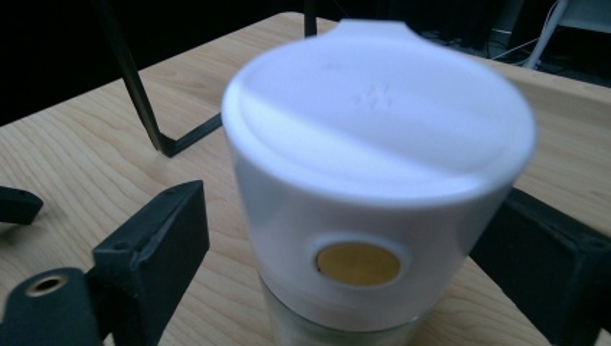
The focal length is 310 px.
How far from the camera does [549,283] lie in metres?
0.063

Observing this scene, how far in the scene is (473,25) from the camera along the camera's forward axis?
5.959 ft

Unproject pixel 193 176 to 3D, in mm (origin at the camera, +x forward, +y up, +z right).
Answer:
(246, -3, -87)

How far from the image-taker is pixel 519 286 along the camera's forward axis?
71 millimetres

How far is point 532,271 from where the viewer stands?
67 mm

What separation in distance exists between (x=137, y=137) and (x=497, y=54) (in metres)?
2.080

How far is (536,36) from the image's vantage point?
5.487ft

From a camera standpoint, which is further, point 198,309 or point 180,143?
point 180,143

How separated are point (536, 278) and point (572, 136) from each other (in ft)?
0.945

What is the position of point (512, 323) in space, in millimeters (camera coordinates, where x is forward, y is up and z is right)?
(164, -80, 109)

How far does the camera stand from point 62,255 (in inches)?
7.79

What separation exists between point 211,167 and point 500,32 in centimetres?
211.2

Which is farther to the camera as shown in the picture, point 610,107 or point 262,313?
point 610,107

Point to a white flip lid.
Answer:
[375,130]

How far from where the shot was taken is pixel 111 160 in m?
0.261

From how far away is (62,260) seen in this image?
196mm

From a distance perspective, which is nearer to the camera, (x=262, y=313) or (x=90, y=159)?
(x=262, y=313)

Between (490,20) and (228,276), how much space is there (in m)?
2.123
